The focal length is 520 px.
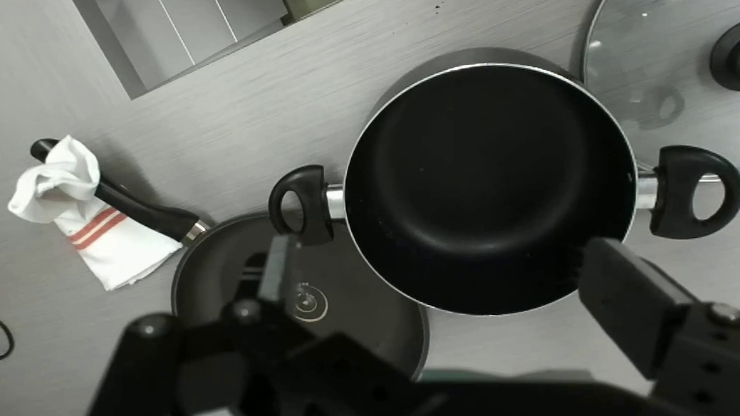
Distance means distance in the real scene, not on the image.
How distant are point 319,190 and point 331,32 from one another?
16.3 cm

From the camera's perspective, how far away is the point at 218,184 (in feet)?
2.025

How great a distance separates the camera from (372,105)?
0.549 metres

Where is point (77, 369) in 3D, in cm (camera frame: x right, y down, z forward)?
(-46.7, 25.8, 81.7)

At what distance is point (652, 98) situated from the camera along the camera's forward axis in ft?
1.673

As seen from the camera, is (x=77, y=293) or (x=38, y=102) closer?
(x=38, y=102)

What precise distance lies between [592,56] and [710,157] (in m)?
0.140

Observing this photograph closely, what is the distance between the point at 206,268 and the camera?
0.656 m

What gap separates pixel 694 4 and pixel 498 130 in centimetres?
19.4

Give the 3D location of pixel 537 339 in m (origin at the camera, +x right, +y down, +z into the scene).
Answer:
(0.205, 0.162, 0.660)

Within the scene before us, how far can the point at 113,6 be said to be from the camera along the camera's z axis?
1.865 feet

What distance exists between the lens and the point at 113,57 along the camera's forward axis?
1.890 ft

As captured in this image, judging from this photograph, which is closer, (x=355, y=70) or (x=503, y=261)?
(x=355, y=70)

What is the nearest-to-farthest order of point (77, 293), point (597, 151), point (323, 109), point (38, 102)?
1. point (597, 151)
2. point (323, 109)
3. point (38, 102)
4. point (77, 293)

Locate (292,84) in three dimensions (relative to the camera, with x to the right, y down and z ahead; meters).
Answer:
(-0.083, -0.131, 0.547)

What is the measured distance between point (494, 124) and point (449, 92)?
0.056 m

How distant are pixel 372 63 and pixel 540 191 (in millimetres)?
222

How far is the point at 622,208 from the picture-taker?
1.552 ft

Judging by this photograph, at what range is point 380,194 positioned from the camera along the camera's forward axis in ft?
1.885

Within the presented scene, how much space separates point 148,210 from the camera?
57.2cm

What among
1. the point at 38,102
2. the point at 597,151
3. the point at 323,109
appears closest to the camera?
the point at 597,151

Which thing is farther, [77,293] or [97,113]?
[77,293]
